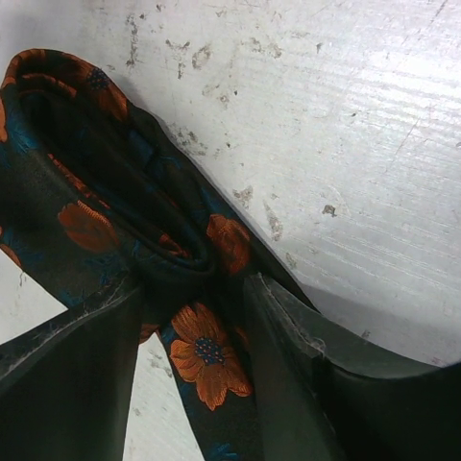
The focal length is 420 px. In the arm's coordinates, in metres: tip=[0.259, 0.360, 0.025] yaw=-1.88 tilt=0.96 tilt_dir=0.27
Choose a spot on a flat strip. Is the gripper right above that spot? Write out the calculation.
Flat strip: at (211, 356)
Going straight down, the gripper lands at: (194, 281)
Gap right in the picture: about 0.005 m
Gap up in the picture: about -0.028 m
Picture right, in the arm's axes = (cos(yaw), sin(yaw)) = (cos(-1.88), sin(-1.88)) = (-0.304, -0.953)
Picture up, in the arm's axes = (-sin(yaw), cos(yaw)) = (0.953, -0.304)
Move = gap right * picture right + gap up * picture up = 0.005 * (-0.304, -0.953) + (-0.028) * (0.953, -0.304) = (-0.028, 0.004) m
Goal = tip + move = (0.259, 0.360) + (-0.028, 0.004) = (0.231, 0.364) m
Distance to move = sqrt((-0.028)^2 + 0.004^2) = 0.028 m
Lined up (within 0.02 m)? 0.028 >= 0.02, so no
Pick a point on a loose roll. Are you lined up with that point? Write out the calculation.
Loose roll: at (86, 182)
Going straight down, the gripper lands at: (194, 281)
Gap right in the picture: about -0.030 m
Gap up in the picture: about 0.035 m
Picture right, in the arm's axes = (cos(yaw), sin(yaw)) = (cos(-1.88), sin(-1.88)) = (-0.304, -0.953)
Picture up, in the arm's axes = (-sin(yaw), cos(yaw)) = (0.953, -0.304)
Move = gap right * picture right + gap up * picture up = -0.030 * (-0.304, -0.953) + 0.035 * (0.953, -0.304) = (0.042, 0.018) m
Goal = tip + move = (0.259, 0.360) + (0.042, 0.018) = (0.301, 0.378) m
Distance to move = sqrt(0.042^2 + 0.018^2) = 0.046 m
Lined up (within 0.02 m)? 0.046 >= 0.02, so no
